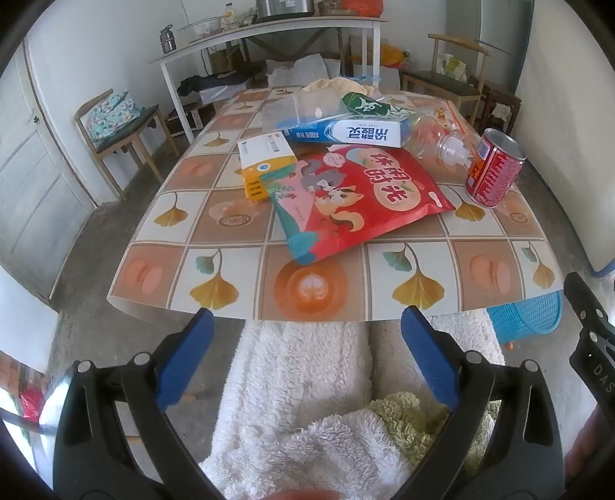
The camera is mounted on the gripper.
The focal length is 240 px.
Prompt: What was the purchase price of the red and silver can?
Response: The photo cannot show what the can cost.

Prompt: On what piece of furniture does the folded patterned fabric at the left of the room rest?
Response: A wooden chair

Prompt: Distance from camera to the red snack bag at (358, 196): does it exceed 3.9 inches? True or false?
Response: true

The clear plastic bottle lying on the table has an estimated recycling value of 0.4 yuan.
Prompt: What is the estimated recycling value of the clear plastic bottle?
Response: 0.4 yuan

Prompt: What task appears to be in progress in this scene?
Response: Picking up or sorting tabletop items

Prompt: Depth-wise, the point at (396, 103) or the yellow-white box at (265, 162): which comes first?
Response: the yellow-white box at (265, 162)

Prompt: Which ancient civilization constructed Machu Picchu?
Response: The Inca civilization constructed Machu Picchu in the fifteenth century.

